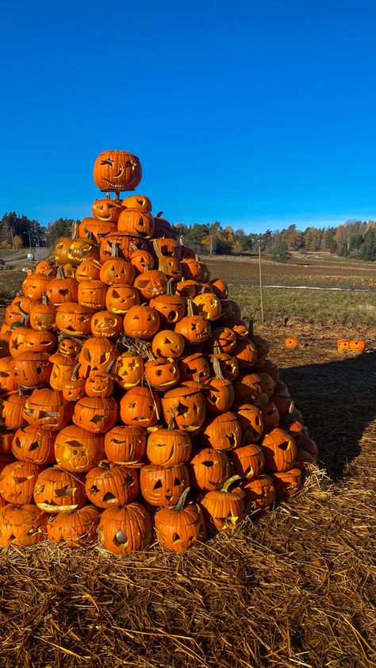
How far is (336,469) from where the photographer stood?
4.92 metres

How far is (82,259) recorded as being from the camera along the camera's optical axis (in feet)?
15.7

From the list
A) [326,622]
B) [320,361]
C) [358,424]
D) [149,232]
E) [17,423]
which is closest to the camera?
[326,622]

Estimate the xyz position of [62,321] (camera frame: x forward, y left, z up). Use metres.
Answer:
(4.34, 1.26, 0.12)

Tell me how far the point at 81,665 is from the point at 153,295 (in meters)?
3.11

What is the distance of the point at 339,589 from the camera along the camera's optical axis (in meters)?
3.07

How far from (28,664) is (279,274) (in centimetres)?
4989

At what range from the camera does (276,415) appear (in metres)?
4.71

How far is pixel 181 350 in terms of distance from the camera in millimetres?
4219

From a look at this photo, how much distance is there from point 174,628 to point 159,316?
262 cm

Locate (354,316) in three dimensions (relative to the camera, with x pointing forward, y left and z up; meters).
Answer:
(18.64, -7.15, 0.77)

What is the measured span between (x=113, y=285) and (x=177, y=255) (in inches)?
43.9

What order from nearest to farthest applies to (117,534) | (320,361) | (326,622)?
(326,622), (117,534), (320,361)

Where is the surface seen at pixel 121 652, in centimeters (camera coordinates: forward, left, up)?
(254, 39, -187)

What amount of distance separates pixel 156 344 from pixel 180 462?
1145 mm

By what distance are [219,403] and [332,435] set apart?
254 centimetres

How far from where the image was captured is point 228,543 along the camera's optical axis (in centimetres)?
349

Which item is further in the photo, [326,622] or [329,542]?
[329,542]

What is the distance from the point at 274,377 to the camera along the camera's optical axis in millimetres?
5336

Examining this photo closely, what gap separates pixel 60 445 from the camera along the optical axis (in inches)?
149

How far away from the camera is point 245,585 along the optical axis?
120 inches

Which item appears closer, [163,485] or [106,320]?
[163,485]

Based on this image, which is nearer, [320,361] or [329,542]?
[329,542]
